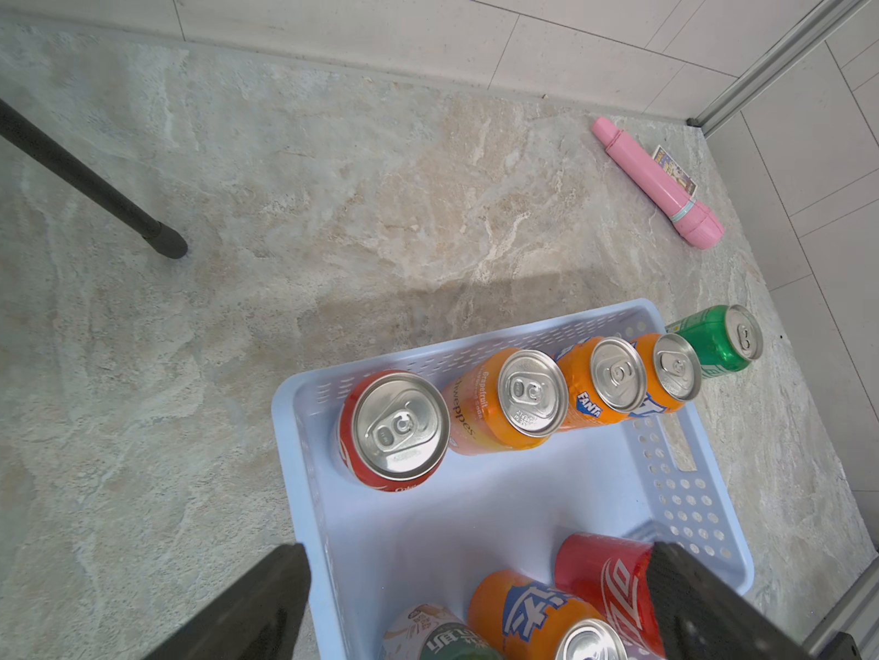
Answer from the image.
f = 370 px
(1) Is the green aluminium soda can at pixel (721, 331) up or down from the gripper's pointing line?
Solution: Down
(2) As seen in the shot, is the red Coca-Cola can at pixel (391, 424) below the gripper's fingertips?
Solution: No
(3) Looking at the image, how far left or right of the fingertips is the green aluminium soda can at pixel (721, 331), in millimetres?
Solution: Right 226 mm
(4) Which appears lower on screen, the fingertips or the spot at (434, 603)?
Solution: The spot at (434, 603)
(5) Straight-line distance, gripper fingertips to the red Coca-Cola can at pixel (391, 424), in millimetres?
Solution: 109 mm
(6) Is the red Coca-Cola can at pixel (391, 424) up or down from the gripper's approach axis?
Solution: Down
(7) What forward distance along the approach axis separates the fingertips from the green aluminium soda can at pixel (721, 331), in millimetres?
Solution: 251 mm
